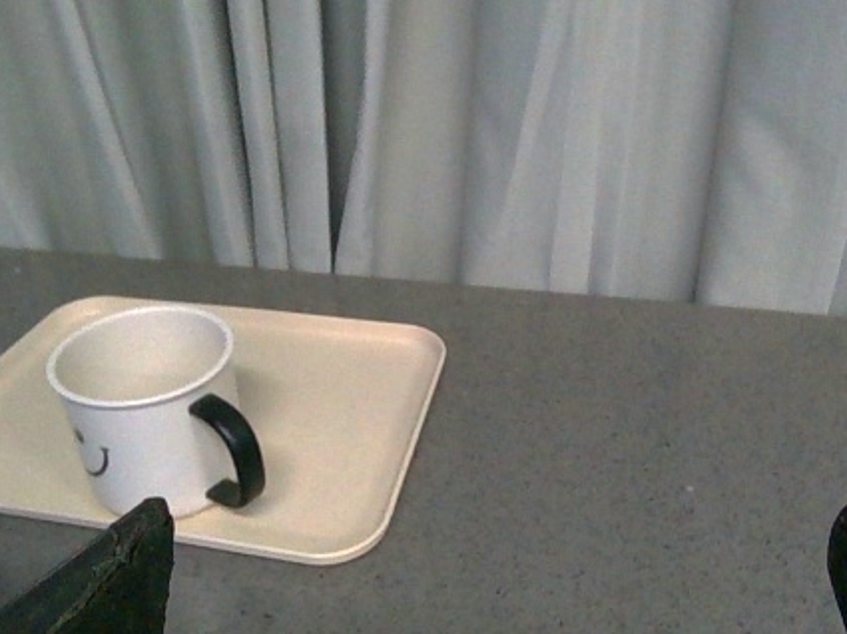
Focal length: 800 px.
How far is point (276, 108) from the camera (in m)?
0.616
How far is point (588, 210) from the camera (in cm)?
59.5
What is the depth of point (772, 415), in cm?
50.8
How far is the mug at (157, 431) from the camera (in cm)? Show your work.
True size ~ 11.8 cm
Opposite edges: (129, 309), (177, 515)
Apparent size = sqrt((177 - 129)**2 + (515 - 309)**2) = 212 px
Depth = focal length * true size / apparent size = 800 * 11.8 / 212 = 44.5 cm
